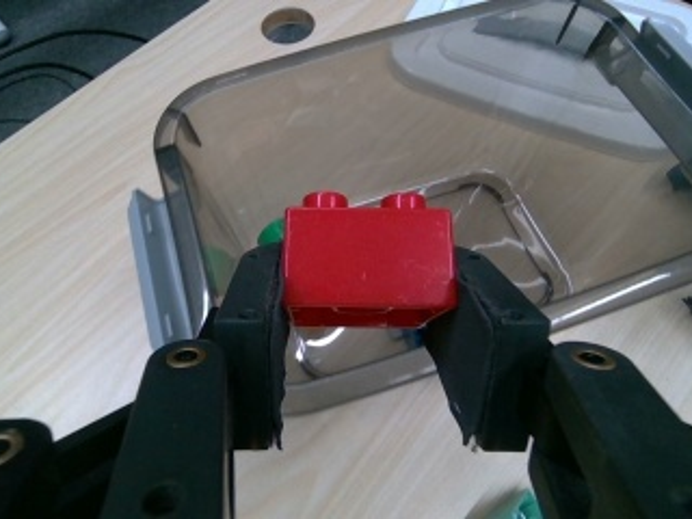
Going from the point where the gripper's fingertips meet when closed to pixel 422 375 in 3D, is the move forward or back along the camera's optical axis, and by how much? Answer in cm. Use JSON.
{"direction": "forward", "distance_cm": 5.1}

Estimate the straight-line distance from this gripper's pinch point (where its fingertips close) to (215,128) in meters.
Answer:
0.157

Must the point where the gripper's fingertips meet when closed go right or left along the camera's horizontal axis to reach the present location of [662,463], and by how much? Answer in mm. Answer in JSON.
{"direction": "right", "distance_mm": 31}

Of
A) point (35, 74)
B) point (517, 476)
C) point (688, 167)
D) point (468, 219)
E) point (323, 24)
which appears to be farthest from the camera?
point (35, 74)

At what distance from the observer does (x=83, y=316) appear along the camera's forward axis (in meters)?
0.307

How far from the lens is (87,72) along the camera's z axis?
1268 mm

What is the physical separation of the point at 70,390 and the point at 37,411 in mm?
22

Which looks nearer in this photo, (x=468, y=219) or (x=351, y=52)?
(x=351, y=52)

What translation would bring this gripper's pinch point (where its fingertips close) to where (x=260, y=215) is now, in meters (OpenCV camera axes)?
(-0.061, -0.037, 0.202)

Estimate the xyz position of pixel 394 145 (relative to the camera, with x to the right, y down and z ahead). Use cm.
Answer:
(3.7, -8.7, 36.4)

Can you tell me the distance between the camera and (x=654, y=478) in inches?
1.98

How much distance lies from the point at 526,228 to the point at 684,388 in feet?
0.435

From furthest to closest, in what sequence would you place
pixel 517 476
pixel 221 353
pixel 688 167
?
pixel 517 476, pixel 688 167, pixel 221 353

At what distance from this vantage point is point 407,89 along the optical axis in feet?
0.893

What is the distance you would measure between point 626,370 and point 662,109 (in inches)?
8.46

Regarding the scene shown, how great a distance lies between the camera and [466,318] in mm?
86

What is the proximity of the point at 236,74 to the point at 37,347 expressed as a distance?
224 mm

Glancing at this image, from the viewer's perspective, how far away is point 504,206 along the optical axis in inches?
13.50

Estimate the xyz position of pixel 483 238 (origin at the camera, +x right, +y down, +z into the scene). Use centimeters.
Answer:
(9.4, -1.4, 33.0)

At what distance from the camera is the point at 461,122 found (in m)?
0.377

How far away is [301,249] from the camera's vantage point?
92mm

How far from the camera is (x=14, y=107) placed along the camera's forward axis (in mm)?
1212

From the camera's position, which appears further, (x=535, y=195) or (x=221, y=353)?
(x=535, y=195)

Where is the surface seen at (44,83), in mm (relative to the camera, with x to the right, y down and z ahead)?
(-838, -490, 1250)

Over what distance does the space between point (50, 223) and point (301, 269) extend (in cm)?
32.8

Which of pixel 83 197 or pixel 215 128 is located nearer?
pixel 215 128

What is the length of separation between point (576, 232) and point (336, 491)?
9.23 inches
